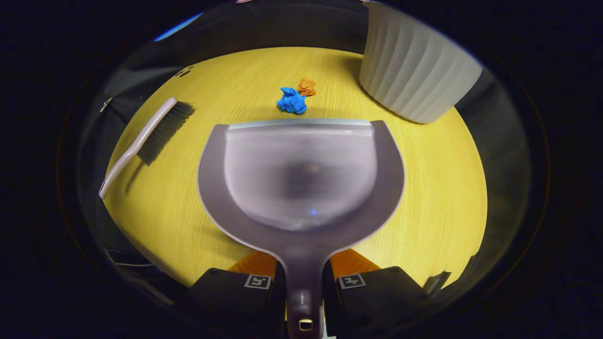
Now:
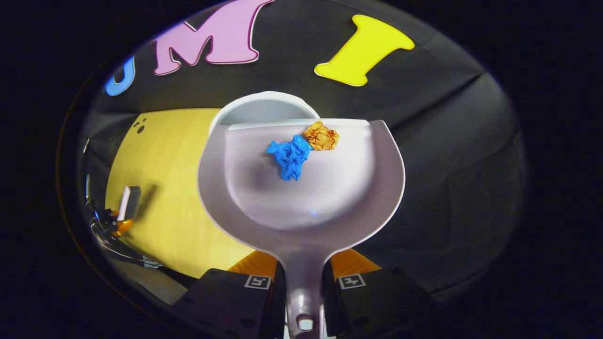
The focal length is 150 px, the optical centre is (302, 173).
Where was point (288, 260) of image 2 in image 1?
on the gripper
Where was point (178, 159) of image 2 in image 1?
[252, 108]
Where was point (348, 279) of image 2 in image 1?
on the gripper
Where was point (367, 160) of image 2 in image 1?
moved
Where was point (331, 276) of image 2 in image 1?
on the gripper
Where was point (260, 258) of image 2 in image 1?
on the gripper
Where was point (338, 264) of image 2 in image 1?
on the gripper
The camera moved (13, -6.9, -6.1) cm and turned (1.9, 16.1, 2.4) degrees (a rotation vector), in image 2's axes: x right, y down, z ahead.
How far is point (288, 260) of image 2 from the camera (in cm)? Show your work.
Same point in image 1: it moves with the camera, so can't triangulate
Depth by eye ≈ 9.8 cm
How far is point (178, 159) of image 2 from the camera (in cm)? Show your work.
Same point in image 1: (252, 108)
Lens distortion: too large to triangulate
Depth by eye ≈ 24.0 cm
